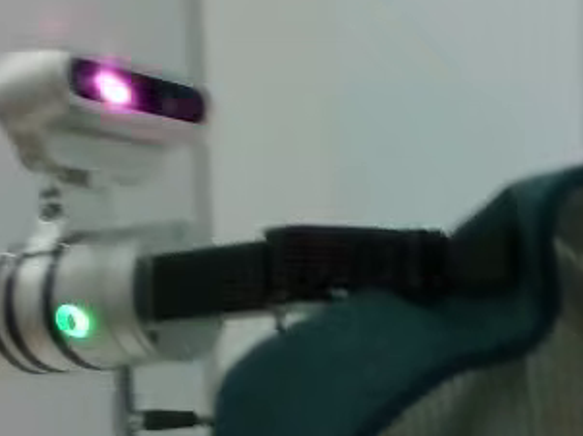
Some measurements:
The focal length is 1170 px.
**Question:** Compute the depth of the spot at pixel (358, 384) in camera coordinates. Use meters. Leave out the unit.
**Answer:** 0.318

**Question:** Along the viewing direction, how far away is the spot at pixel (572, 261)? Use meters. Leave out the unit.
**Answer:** 0.344

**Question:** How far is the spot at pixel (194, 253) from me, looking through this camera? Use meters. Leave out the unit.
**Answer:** 0.416

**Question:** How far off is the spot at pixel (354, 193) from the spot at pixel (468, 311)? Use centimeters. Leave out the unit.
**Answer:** 67.0

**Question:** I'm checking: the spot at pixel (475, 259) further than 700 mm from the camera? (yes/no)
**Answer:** no

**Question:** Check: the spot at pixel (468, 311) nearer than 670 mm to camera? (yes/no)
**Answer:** yes

